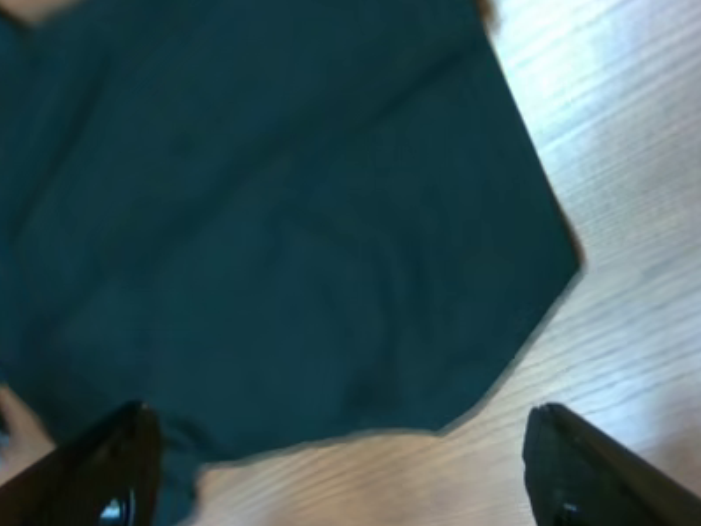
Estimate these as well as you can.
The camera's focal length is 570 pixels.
to reach the dark fabric at pixel x=269, y=252 do the jaws go right? Answer yes or no.
Answer: No.
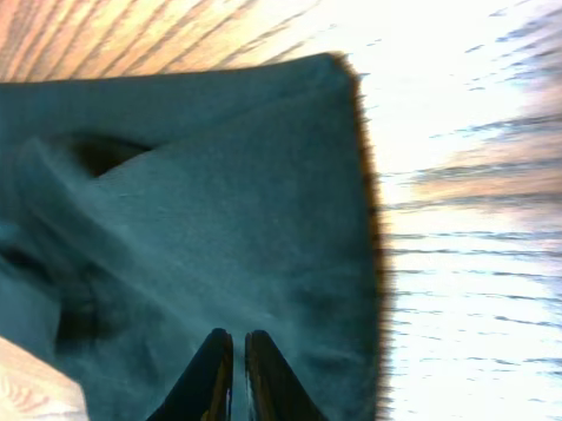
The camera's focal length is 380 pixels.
to reach the garment at pixel x=139, y=204 do the jaws go right? Answer yes or no.
Answer: No.
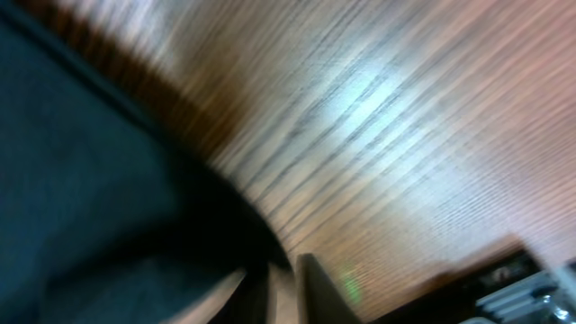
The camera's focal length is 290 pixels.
to reach the dark fabric at pixel x=129, y=229 do the jaws go right? Answer yes or no.
Answer: No.
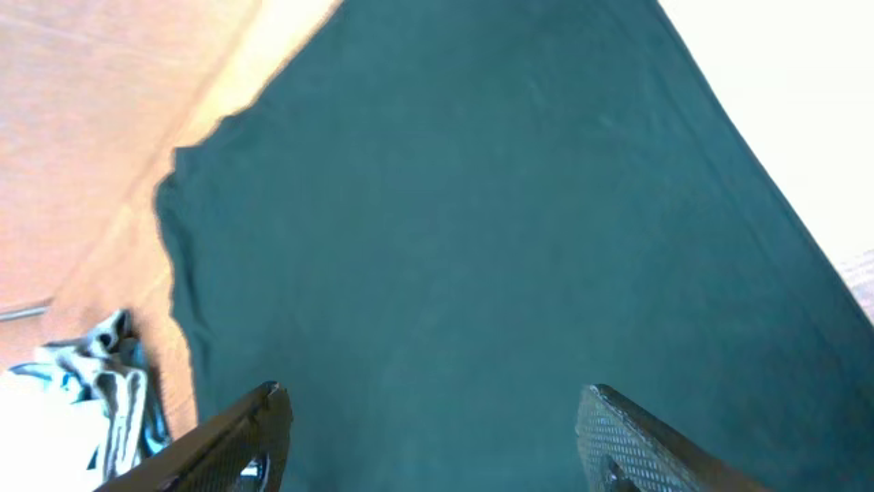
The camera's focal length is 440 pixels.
to reach the dark fabric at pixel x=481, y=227 do the jaws go right? Answer yes or no.
Answer: Yes.
